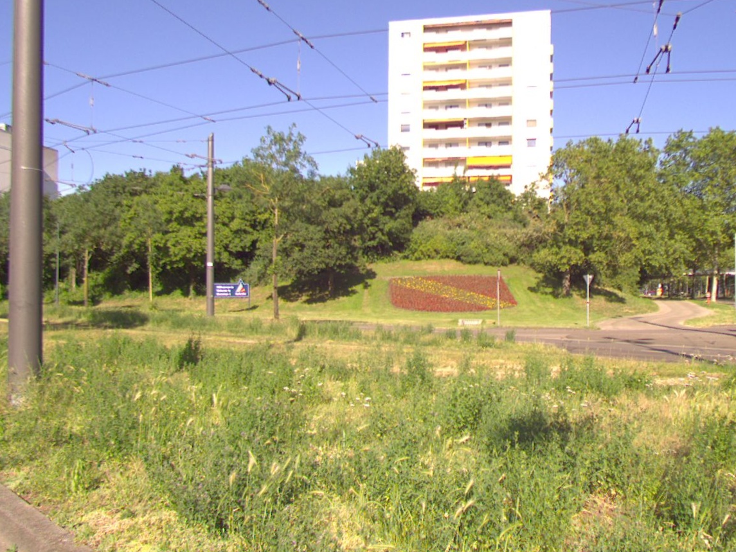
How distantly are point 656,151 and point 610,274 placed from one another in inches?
1254

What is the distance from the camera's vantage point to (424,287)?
1906 inches

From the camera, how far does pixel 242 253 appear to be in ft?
184

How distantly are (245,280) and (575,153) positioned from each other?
29.3m

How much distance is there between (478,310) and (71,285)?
172 ft

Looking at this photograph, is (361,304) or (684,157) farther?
(684,157)

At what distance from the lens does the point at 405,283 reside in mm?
49675

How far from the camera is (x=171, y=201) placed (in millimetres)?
55318

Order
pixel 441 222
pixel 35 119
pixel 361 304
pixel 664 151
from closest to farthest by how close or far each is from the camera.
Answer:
1. pixel 35 119
2. pixel 361 304
3. pixel 441 222
4. pixel 664 151

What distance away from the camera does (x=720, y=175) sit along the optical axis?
220 ft

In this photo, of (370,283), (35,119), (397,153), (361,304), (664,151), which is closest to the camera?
(35,119)

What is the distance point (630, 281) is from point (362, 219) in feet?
94.2

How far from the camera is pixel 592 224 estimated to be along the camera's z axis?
44.9m

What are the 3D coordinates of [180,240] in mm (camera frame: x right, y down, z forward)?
(-14855, -2807, 52835)

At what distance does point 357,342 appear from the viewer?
18717 millimetres

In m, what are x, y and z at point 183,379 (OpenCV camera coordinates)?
(-2.67, 1.47, 9.61)

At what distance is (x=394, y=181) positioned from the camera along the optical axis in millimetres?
52371

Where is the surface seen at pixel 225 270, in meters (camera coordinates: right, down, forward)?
(-12.68, -0.51, 59.02)

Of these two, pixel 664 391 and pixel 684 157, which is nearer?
pixel 664 391

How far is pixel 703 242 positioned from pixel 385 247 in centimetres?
4085

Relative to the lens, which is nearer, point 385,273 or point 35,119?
point 35,119

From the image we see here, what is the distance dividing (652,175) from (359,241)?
37365mm

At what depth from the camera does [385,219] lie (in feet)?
173
